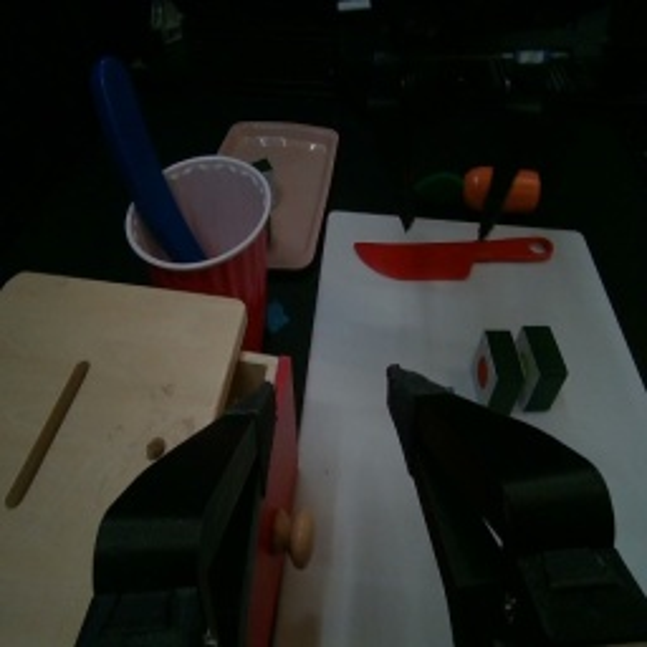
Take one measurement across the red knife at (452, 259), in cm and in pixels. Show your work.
Real span ≈ 17.6 cm
Edges: (368, 262), (550, 256)
Apparent span = √((550 − 368)² + (262 − 256)²) = 182 px
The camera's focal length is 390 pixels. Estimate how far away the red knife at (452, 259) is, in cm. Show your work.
Depth = focal length × real span ÷ apparent span = 390 × 17.6 ÷ 182 = 37.7 cm
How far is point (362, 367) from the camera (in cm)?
31.5
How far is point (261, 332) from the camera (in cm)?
31.2
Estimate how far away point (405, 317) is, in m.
0.34
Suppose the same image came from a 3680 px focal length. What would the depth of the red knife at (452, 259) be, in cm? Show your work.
Depth = focal length × real span ÷ apparent span = 3680 × 17.6 ÷ 182 = 355.9 cm
